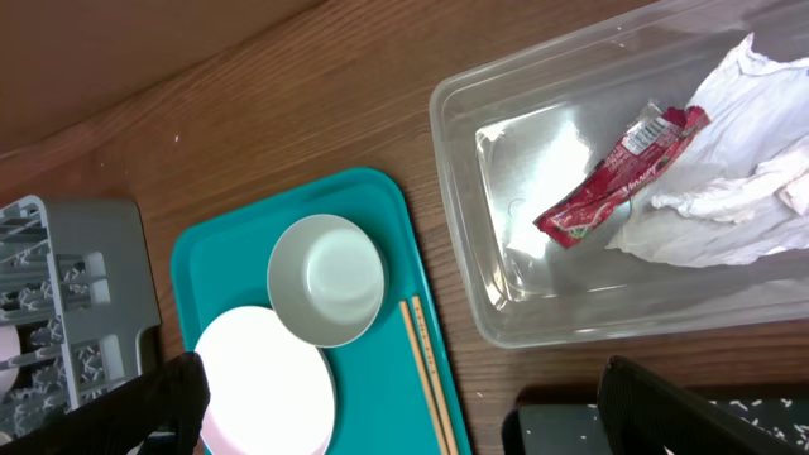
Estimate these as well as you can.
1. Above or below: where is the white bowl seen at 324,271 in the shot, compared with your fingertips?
above
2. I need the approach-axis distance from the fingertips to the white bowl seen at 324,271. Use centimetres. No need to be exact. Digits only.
29
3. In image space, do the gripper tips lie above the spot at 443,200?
no
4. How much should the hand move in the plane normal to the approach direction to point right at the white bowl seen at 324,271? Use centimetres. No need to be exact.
left: 8 and down: 14
